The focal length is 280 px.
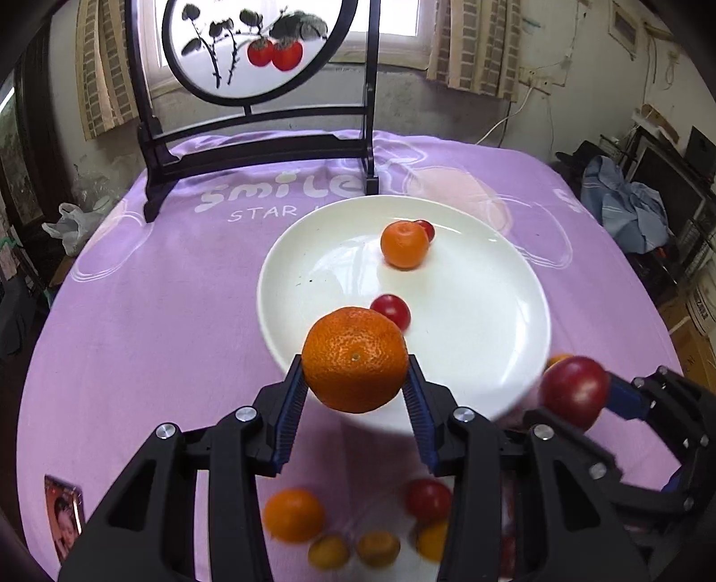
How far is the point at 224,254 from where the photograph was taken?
273 mm

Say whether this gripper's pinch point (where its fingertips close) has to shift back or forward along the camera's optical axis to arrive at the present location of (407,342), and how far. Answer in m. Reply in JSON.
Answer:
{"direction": "forward", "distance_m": 0.085}

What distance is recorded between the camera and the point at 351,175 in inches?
14.96

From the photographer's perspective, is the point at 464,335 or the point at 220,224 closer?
the point at 464,335

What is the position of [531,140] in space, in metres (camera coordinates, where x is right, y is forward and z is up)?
(0.782, 0.882, 0.676)

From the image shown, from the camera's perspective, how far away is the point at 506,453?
0.061 meters

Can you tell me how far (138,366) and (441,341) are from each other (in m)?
0.270

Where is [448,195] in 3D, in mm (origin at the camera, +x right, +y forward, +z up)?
(131, 350, 137)

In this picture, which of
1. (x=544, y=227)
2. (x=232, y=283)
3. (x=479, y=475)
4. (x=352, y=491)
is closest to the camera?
(x=479, y=475)

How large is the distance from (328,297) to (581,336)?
272mm

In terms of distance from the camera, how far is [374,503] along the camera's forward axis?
143 mm

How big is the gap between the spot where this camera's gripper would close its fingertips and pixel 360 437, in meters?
0.076

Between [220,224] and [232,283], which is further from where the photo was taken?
[220,224]

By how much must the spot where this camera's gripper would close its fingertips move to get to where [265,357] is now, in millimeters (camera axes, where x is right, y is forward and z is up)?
(-70, 77, -15)

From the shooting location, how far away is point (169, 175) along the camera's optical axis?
0.348 meters

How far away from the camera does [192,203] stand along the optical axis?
0.340m

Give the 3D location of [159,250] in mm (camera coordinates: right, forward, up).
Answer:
(-240, 275, 55)

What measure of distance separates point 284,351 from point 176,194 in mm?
370

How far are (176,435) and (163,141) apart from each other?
44.1 centimetres

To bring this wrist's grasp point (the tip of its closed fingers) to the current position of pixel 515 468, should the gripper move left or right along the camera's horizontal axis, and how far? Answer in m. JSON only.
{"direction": "right", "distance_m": 0.049}

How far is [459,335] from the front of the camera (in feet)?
0.724

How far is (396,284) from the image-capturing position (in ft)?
0.830

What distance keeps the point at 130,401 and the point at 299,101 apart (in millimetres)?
995

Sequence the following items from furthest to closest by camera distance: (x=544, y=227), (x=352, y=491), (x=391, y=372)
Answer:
(x=544, y=227), (x=352, y=491), (x=391, y=372)

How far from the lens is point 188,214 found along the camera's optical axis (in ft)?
1.055

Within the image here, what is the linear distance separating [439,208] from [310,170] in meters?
0.206

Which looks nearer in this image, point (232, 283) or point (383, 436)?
point (383, 436)
